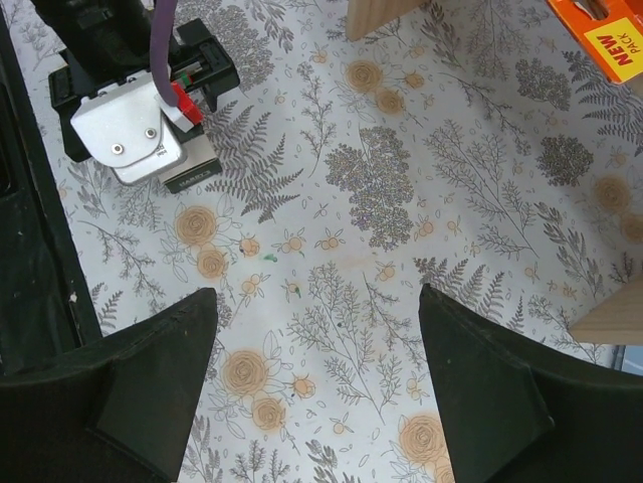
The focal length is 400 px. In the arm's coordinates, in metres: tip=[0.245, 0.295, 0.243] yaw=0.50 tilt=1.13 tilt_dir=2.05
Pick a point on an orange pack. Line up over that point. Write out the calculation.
Orange pack: at (606, 25)
Going straight down, the gripper lands at: (311, 327)
Offset right in the image ≈ 0.131 m
Offset up in the image ≈ 0.125 m
Image right, in the arm's axes = (cos(yaw), sin(yaw)) = (cos(0.50), sin(0.50)) = (0.878, 0.479)
Image up, in the arm's axes = (-sin(yaw), cos(yaw)) = (-0.479, 0.878)
Move = offset right × image right + offset up × image up = 0.131 × (0.878, 0.479) + 0.125 × (-0.479, 0.878) = (0.055, 0.172) m
Goal = tip + move = (0.245, 0.295) + (0.055, 0.172) = (0.300, 0.467) m
Distance to move = √(0.055² + 0.172²) = 0.181 m
Already lined up (within 0.02 m)? 0.181 ≥ 0.02, so no
